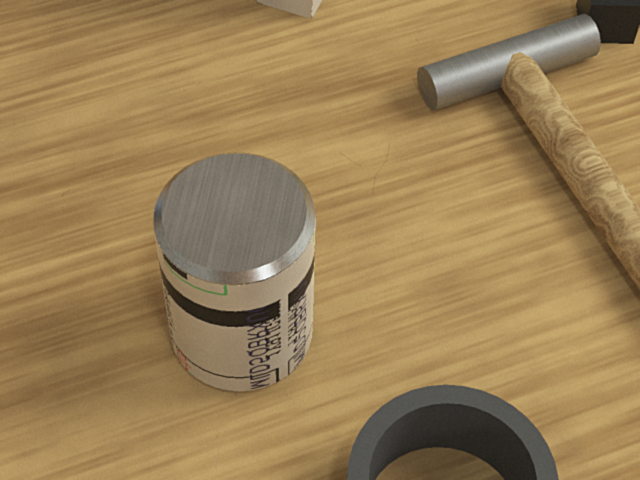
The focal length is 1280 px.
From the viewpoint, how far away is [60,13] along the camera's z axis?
2.617ft

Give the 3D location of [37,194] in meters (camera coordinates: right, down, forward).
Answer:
(-0.159, -0.026, 0.719)

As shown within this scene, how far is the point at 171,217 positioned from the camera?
577 mm

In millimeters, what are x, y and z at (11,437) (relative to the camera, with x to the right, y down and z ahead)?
(-153, 98, 634)

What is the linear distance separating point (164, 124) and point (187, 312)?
186mm

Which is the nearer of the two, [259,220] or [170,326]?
[259,220]

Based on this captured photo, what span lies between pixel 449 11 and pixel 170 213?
0.302 m

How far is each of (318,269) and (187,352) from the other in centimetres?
9.7

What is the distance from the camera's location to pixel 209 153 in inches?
29.03

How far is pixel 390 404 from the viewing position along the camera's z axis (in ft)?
1.952

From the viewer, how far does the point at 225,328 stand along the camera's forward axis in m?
0.594

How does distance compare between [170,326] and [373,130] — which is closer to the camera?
[170,326]

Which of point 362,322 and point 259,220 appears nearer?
point 259,220

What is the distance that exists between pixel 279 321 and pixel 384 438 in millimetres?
73

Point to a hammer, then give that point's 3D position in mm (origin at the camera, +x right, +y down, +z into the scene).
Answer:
[547,117], at (130, -70, 727)

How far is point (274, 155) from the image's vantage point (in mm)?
738

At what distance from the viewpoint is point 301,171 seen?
0.731 metres

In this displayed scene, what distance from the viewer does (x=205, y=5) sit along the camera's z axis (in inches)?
31.65
